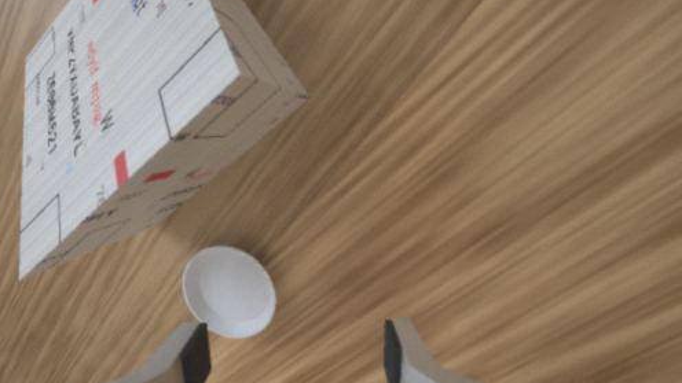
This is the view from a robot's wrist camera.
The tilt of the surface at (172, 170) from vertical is 0°.
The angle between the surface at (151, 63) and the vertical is 59°.
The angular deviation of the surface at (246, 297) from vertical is 90°.
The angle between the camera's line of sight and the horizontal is 75°.
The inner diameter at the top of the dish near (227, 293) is 0.05 m.
